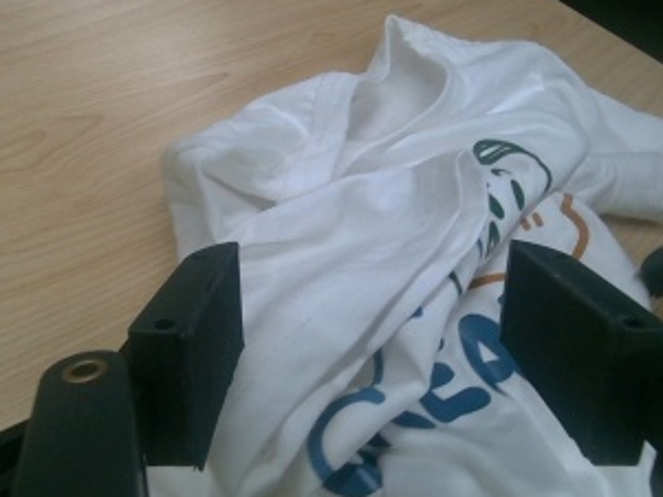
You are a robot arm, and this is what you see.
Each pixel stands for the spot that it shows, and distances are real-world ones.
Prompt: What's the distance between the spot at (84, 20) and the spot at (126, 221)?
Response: 14.4cm

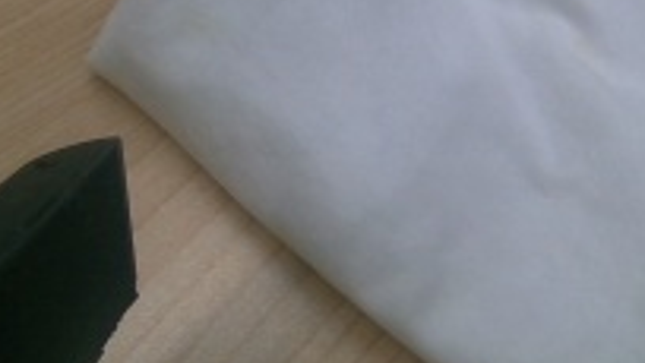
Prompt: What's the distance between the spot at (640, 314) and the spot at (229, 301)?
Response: 9.3cm

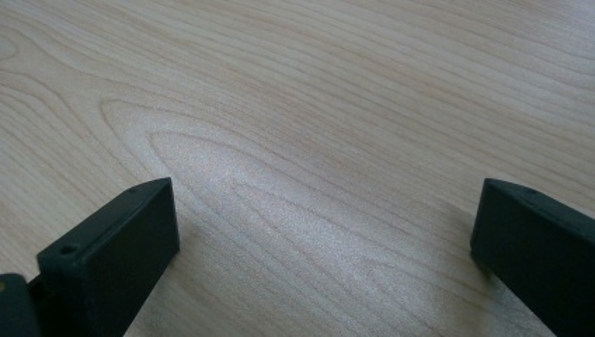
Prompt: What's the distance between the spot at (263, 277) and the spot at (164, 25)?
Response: 12.2cm

